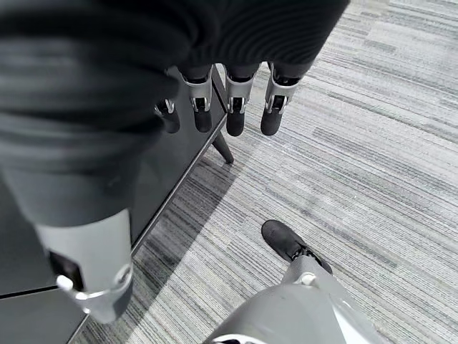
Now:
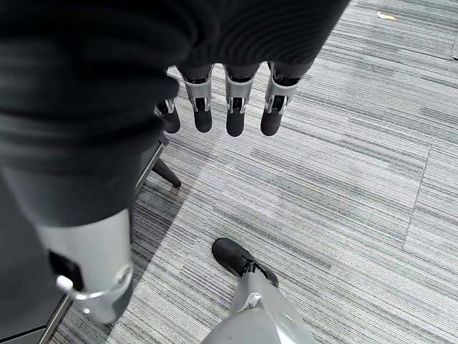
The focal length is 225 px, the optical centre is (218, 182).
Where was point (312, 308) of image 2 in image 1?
[368, 306]
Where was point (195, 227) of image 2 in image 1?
[244, 206]
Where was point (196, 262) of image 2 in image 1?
[244, 240]
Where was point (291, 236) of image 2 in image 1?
[352, 228]
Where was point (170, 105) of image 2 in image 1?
on the gripper
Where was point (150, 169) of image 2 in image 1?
[210, 143]
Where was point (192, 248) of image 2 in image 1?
[241, 226]
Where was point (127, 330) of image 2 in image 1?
[174, 292]
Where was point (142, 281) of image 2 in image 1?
[190, 250]
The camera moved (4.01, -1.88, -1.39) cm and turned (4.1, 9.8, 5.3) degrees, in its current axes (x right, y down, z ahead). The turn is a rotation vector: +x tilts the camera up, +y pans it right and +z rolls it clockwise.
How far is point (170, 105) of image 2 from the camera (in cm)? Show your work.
Same point in image 1: it moves with the camera, so can't triangulate
Depth by eye ≈ 14.2 cm
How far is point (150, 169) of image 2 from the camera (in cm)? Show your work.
Same point in image 1: (210, 143)
Lens distortion: small
Without the rotation = (210, 143) rotated by (-4.1, -9.8, -5.3) degrees = (168, 161)
Shift in x = 168 - 150 = 18 px
Pixels from centre = 168 - 218 = -50 px
Depth = (focal length * move right - pixels from centre * move ahead) / shift = (225 * 4.01 - (-50) * (-1.39)) / 18 = (902.25 - 69.5) / 18 = 832.75 / 18 = 46.3 cm
